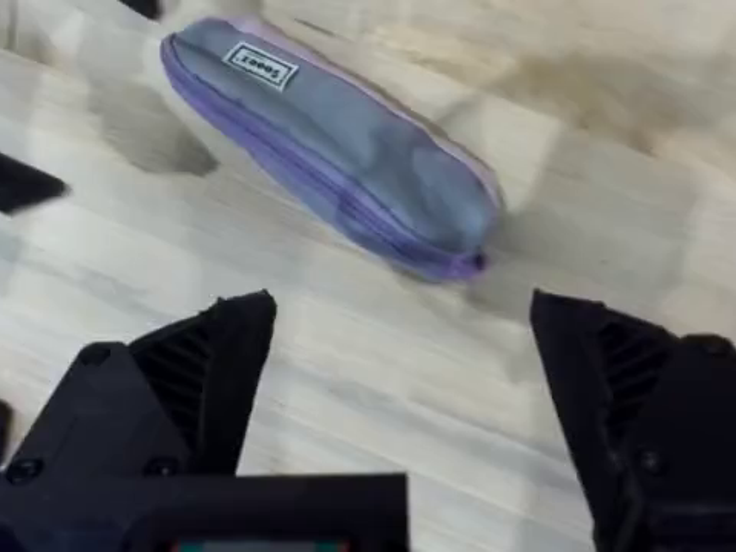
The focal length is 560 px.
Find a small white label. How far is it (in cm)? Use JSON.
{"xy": [247, 59], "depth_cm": 31.2}
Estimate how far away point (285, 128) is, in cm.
29.1
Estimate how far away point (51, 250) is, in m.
0.443
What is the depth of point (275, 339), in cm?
43.3
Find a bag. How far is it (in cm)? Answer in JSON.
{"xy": [387, 181], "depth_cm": 30.0}
